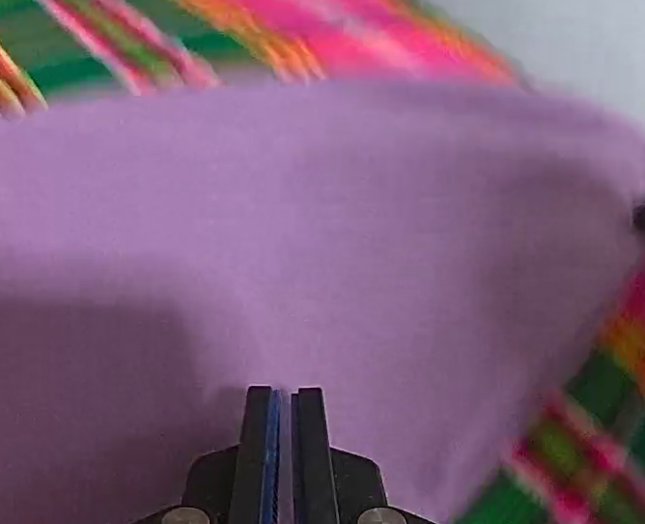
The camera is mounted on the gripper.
the spot at pixel 363,311 distance from viewpoint (centimeters) = 15.8
camera-to-spot at pixel 518,307 distance (centimeters) = 18.3
the spot at pixel 110,514 z distance from camera (centimeters) = 10.8
the spot at pixel 470,276 vs the spot at pixel 465,143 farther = spot at pixel 465,143
distance from the spot at pixel 256,465 to the spot at pixel 518,307 (centimeters) = 11.7
